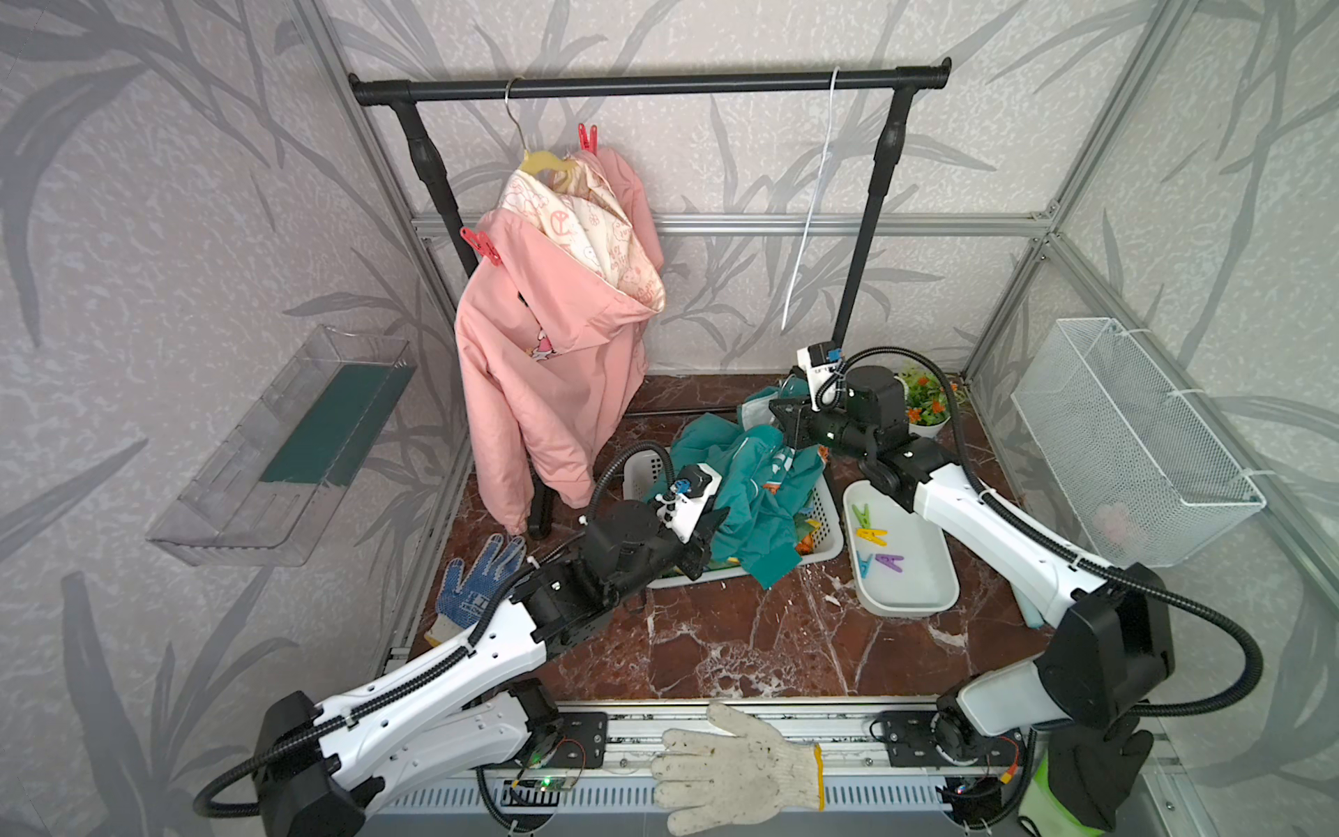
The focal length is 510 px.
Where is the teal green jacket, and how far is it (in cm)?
(756, 469), 72.7 cm
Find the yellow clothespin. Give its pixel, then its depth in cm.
(865, 533), 95.2 cm
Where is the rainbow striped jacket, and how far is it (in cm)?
(805, 527), 88.0 cm
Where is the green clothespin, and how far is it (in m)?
(863, 517), 0.976 m
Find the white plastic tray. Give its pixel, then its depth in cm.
(903, 564), 92.8 cm
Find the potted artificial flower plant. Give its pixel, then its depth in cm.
(929, 401), 98.3 cm
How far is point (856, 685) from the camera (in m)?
0.802
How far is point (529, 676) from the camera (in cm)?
68.8
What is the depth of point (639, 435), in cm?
112.0
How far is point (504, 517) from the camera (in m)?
0.763
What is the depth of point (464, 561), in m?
0.930
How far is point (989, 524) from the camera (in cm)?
50.6
